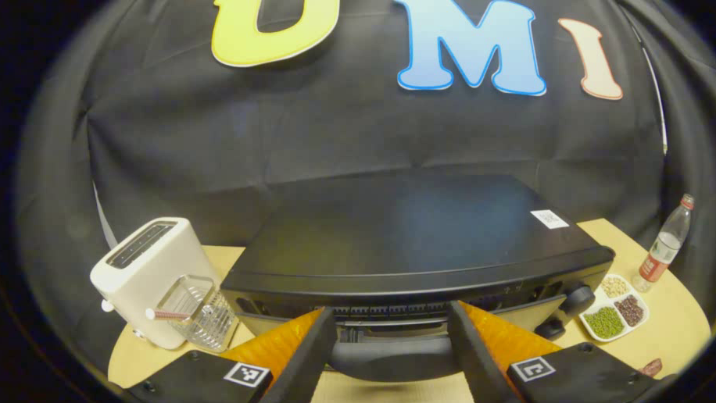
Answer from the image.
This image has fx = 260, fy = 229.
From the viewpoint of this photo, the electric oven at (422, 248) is eight inches away.
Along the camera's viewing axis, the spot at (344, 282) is seven inches out.
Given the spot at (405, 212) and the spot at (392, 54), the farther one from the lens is the spot at (392, 54).
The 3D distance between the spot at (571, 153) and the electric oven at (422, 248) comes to twenty-two inches.
